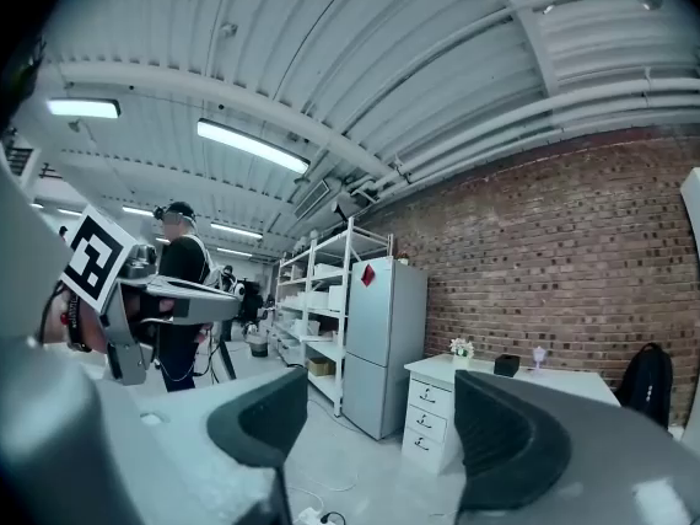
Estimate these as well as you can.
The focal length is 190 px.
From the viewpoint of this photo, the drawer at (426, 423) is 1.06 meters away.
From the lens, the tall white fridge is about 1.41 meters away.
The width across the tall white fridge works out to 0.72 meters.
